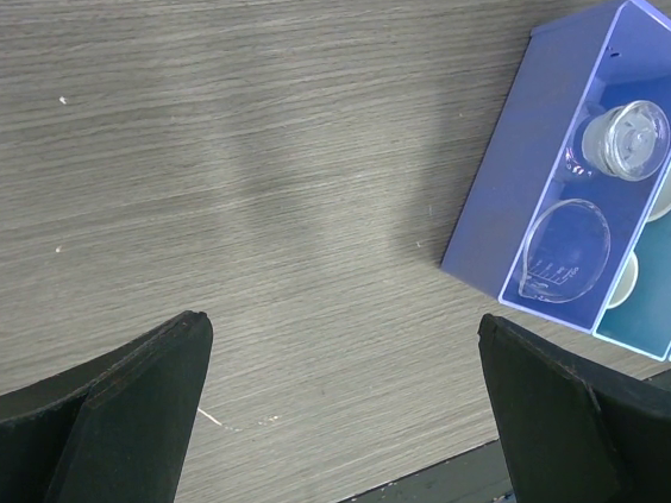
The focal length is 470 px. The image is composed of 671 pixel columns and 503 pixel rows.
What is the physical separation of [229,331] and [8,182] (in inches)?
5.20

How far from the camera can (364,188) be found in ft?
0.93

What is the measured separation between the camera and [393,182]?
289mm

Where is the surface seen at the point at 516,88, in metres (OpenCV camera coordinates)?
(0.113, -0.101, 0.287)

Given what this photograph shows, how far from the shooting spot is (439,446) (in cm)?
34.5

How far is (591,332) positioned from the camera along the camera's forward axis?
0.26 meters

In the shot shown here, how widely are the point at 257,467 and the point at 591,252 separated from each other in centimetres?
24.7

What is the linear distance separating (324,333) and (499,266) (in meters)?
0.12

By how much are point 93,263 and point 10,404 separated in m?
0.19

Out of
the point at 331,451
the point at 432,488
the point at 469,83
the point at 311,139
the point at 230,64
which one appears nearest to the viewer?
the point at 230,64

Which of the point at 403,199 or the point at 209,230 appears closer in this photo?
the point at 209,230

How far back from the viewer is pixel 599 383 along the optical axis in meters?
0.09

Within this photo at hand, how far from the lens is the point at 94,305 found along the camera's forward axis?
0.826 ft

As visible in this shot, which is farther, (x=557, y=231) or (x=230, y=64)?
(x=557, y=231)

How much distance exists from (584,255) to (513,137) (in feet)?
0.27

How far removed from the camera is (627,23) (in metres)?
0.24

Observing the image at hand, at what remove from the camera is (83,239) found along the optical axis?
9.59 inches

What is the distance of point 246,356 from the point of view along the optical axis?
0.28 meters

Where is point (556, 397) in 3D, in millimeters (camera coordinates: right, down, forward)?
(45, 30, 93)

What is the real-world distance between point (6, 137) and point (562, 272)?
30.1 cm

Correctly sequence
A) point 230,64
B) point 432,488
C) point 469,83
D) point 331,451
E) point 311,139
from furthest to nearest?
point 432,488 → point 331,451 → point 469,83 → point 311,139 → point 230,64

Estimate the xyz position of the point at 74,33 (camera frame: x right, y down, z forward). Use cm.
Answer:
(-12.2, -10.1, 22.4)
